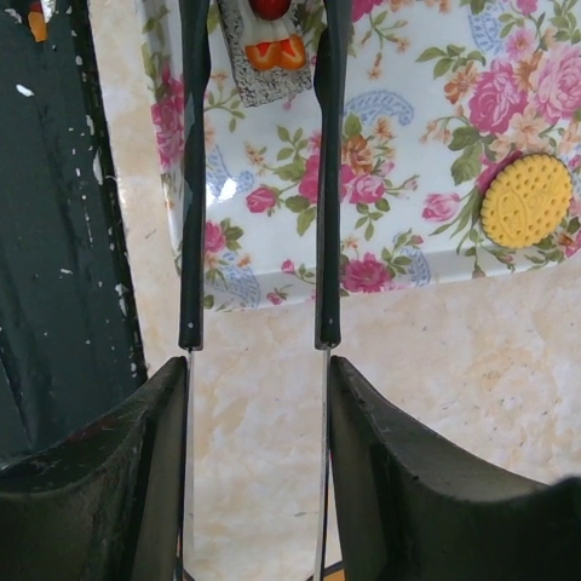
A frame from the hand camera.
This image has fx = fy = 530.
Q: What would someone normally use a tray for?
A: Carrying or serving food and drinks.
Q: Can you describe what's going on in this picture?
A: A gripper with two long black fingers reaches over a white tray printed with pink flowers and green leaves. Between the fingertips is a speckled grey, cake-like piece with a white, orange and red topping, and a round yellow biscuit lies to the right. The tray sits on a pale marbled surface, with a dark, worn-edged surface on the left.
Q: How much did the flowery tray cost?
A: The photo can't tell me that.
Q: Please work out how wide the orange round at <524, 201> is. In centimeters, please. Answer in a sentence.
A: I'd put it at 4.9 cm.
